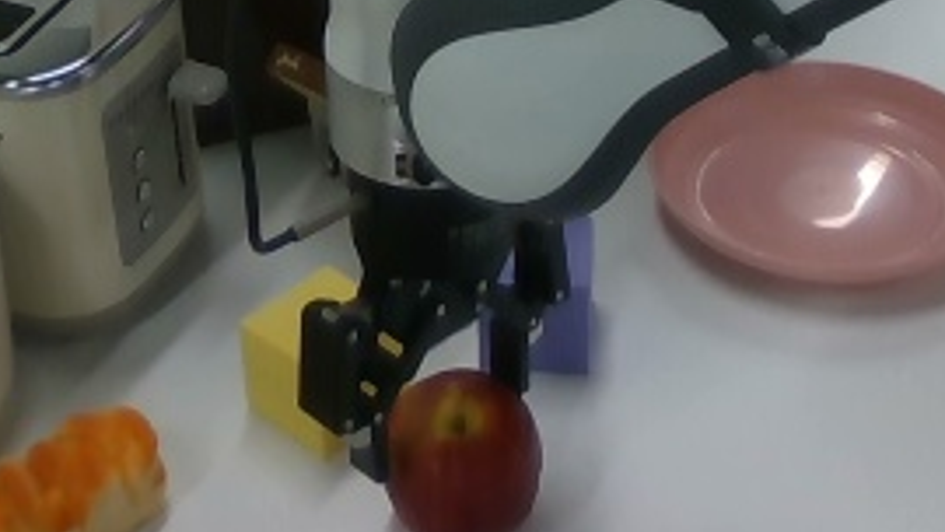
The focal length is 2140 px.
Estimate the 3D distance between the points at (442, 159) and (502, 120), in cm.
3.3
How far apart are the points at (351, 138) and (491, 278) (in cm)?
11.5
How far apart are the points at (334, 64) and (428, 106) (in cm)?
14.4
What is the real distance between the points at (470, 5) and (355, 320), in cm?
24.0
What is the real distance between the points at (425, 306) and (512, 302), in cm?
5.5
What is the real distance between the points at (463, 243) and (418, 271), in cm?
2.4
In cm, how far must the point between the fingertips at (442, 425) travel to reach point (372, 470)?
5.2
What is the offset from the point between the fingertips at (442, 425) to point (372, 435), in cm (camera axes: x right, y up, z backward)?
-3.6, 0.4, 4.4
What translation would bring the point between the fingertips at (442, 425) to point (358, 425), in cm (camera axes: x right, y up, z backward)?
-4.3, 1.1, 5.4
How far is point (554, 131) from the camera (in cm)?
74.0
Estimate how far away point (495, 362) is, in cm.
104.5
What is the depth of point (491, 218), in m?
0.93
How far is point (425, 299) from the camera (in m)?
0.96
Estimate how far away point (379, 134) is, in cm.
89.4
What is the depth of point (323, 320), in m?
0.94
